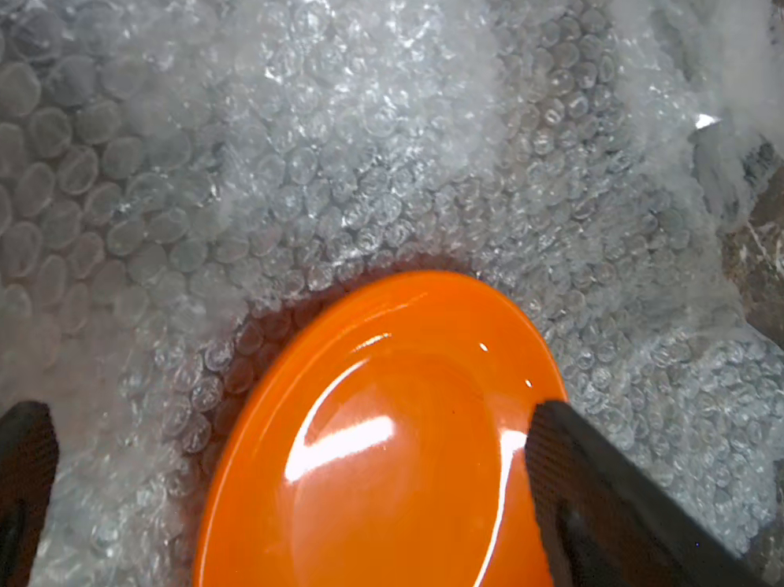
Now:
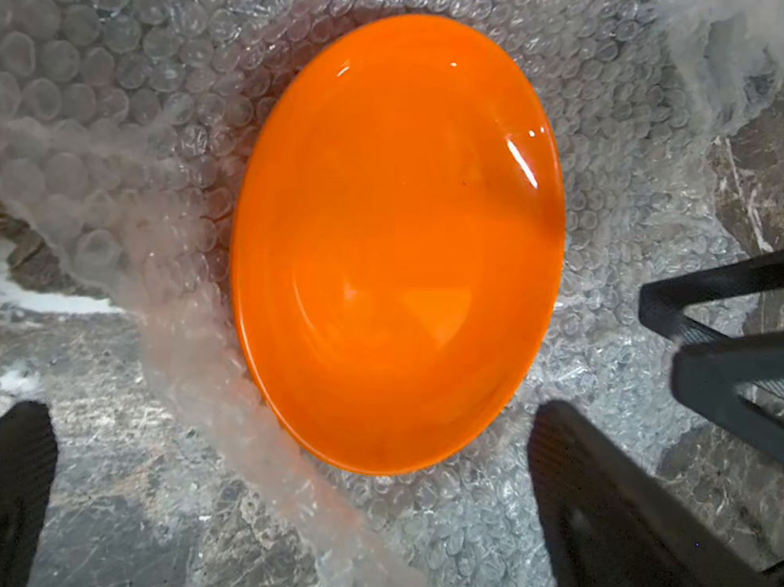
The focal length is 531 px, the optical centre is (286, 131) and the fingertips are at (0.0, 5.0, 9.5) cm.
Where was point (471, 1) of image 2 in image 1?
[417, 245]
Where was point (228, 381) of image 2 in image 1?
out of view
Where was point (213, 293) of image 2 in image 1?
out of view
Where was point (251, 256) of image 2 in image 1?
out of view
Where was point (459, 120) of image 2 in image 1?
[431, 372]
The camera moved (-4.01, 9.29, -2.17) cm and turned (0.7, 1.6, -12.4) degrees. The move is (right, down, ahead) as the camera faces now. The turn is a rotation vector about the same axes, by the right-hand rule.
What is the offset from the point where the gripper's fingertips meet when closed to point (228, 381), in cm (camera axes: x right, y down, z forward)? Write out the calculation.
Same point in image 1: out of view, so can't triangulate
Estimated depth ~ 17.5 cm
Right of the camera ~ -1.9 cm
Down from the camera ~ 7.7 cm
From the fingertips = (right, down, depth) - fingertips = (-1.9, 7.7, 17.5) - (0.0, 5.0, 9.5) = (-1.9, 2.7, 8.0) cm
Between the fingers? no
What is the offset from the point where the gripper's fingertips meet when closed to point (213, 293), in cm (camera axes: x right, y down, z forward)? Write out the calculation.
Same point in image 1: out of view, so can't triangulate
Estimated depth ~ 17.1 cm
Right of the camera ~ -2.3 cm
Down from the camera ~ 4.9 cm
From the fingertips = (right, down, depth) - fingertips = (-2.3, 4.9, 17.1) - (0.0, 5.0, 9.5) = (-2.3, -0.1, 7.6) cm
Between the fingers? no
